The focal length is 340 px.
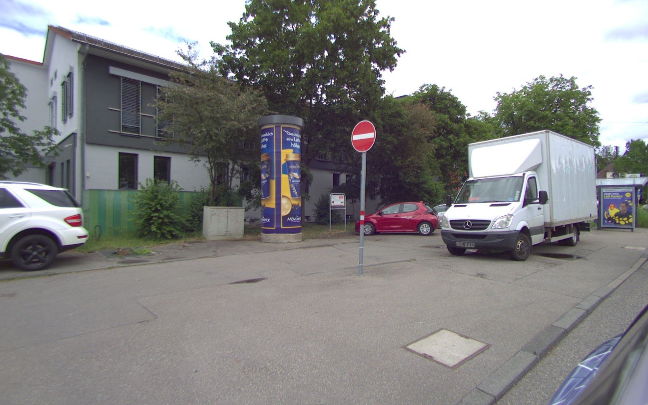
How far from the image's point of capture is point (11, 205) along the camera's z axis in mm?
6773

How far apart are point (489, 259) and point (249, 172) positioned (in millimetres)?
10592

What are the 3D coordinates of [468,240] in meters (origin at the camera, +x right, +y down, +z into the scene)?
(3.79, 1.02, 8.55)

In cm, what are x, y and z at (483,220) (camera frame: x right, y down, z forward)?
(403, 53, 827)

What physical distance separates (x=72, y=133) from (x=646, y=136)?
94.0 meters

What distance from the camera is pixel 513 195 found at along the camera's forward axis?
8.55 meters

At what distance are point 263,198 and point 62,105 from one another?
12241mm

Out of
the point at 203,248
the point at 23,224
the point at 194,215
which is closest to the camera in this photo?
the point at 23,224

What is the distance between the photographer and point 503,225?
8.11 metres

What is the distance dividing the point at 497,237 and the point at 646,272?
2.89 meters

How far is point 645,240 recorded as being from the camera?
12624mm

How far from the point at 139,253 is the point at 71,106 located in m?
10.3

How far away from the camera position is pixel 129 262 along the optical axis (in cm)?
875

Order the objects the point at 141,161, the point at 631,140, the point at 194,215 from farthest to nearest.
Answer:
1. the point at 631,140
2. the point at 141,161
3. the point at 194,215

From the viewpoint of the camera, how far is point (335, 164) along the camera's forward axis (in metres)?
22.6

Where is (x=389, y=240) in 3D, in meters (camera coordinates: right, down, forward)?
(2.70, 1.53, 12.90)

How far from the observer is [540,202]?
29.4 ft

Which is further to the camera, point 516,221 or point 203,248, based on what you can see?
point 203,248

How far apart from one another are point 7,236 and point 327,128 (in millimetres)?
11671

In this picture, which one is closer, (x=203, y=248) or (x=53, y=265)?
(x=53, y=265)

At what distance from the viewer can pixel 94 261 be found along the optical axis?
7.99 m

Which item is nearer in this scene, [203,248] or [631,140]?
[203,248]

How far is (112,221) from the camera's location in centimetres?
1240
